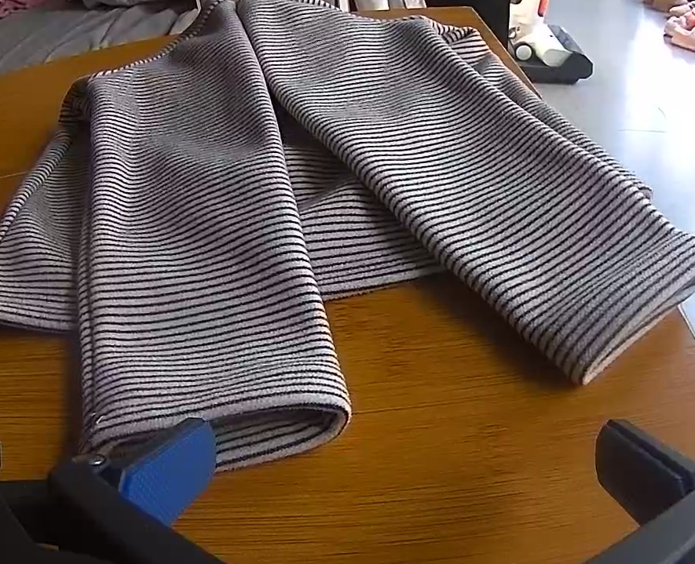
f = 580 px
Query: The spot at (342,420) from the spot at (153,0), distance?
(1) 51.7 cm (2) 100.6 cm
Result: 2
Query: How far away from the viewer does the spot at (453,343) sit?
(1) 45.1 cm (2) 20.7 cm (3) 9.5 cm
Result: 2
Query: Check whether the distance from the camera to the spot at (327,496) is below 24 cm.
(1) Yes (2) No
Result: 1
